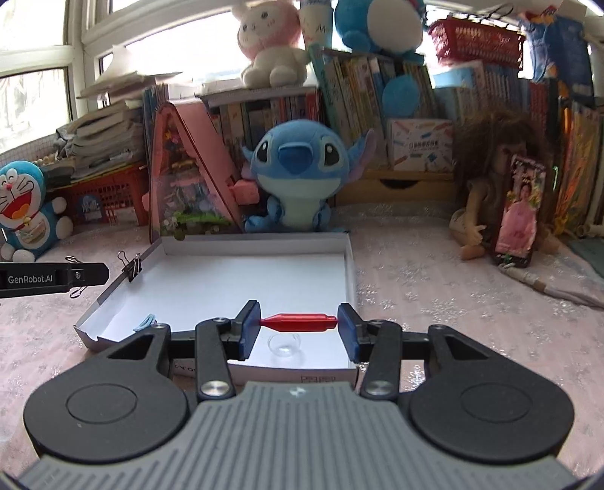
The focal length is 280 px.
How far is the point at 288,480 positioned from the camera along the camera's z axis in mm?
32

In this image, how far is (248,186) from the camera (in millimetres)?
444

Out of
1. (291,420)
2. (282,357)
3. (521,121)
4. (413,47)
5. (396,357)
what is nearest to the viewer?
(291,420)

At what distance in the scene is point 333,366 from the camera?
23.4 cm

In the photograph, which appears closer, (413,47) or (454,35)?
(454,35)

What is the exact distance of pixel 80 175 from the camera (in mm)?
487

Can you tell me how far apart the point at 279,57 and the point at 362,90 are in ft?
0.590

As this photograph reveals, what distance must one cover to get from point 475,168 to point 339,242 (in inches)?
10.14

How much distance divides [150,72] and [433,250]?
65.3 cm

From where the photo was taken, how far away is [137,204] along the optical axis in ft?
1.733

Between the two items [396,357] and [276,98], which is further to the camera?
[276,98]

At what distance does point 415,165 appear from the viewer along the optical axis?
47.4 cm

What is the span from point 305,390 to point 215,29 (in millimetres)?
807

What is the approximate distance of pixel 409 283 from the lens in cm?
33.1

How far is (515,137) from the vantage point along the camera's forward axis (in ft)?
1.021

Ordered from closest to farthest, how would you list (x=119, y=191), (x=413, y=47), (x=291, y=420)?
(x=291, y=420) < (x=413, y=47) < (x=119, y=191)

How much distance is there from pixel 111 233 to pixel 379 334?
62.8 cm

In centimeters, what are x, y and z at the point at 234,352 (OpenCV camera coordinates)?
(-2.3, 4.0, 9.3)

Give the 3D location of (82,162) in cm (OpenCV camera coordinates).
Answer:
(-49.2, -17.7, 48.1)

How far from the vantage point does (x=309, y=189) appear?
40.0cm

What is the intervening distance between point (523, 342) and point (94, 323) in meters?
0.488

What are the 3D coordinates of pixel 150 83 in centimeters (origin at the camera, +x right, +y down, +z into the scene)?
(-32.3, -34.3, 47.9)

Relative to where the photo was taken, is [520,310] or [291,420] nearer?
[291,420]
